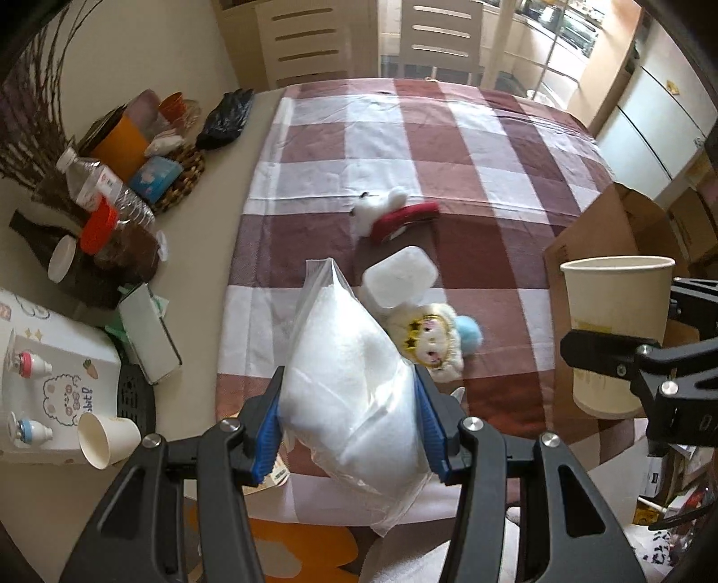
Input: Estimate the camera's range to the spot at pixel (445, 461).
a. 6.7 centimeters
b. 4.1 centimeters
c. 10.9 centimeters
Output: a
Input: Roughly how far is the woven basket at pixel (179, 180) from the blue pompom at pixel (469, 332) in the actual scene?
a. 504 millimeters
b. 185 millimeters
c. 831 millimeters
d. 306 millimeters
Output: a
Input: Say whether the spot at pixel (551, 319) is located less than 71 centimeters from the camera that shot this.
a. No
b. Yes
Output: b
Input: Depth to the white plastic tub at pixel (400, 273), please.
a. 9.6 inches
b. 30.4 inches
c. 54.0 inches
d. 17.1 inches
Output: a
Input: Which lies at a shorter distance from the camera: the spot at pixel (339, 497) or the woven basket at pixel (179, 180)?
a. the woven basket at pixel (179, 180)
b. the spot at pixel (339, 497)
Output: b
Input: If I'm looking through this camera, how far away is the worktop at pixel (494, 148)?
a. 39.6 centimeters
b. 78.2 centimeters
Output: a
